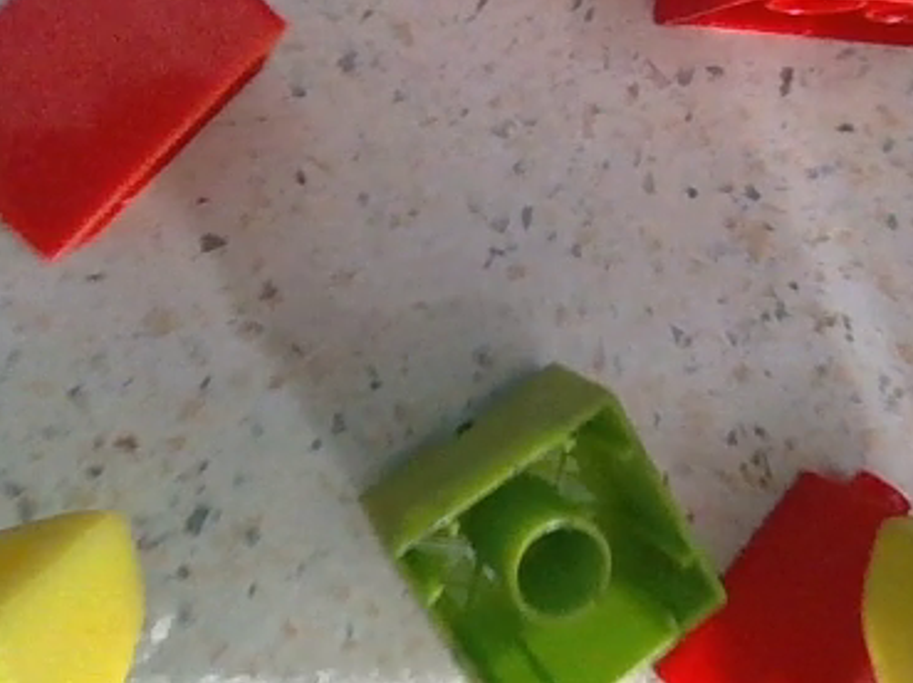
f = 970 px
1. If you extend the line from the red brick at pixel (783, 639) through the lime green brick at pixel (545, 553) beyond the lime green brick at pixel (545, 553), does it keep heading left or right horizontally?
left
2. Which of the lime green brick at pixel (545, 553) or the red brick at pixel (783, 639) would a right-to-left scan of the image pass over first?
the red brick
